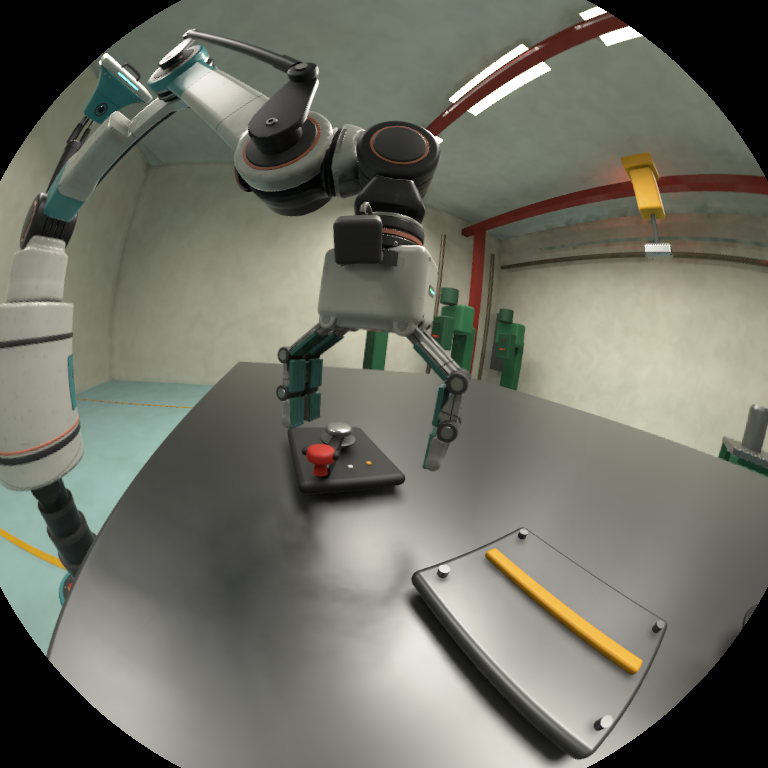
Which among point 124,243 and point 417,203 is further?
point 124,243

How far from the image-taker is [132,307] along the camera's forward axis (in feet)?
9.628

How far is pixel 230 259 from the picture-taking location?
3570mm

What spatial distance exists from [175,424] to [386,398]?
8.415ft

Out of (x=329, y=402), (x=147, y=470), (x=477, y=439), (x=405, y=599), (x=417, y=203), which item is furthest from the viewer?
(x=329, y=402)

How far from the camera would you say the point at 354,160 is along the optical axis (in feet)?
0.504

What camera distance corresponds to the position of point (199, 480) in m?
0.229

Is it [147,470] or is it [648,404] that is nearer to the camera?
[147,470]

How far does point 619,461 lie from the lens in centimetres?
39.5

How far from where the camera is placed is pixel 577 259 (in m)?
3.738

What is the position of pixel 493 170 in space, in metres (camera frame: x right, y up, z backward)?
(1.812, 3.534, -3.047)

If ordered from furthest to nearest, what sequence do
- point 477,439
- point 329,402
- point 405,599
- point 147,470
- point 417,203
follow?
point 329,402
point 477,439
point 147,470
point 417,203
point 405,599

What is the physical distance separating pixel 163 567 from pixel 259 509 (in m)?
0.114

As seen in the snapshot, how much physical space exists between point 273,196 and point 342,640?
0.339 metres

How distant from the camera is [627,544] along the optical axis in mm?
161

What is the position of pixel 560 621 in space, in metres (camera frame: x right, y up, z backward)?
(0.110, -0.148, -0.087)

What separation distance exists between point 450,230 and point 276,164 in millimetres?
6177

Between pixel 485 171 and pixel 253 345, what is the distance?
4976 millimetres

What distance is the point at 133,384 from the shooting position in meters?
2.995

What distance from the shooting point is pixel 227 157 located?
9.293ft

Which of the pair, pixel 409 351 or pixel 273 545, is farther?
pixel 409 351

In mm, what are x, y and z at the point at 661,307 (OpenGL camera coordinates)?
(4540, 1252, -2401)

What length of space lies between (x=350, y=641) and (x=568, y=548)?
8.70 inches
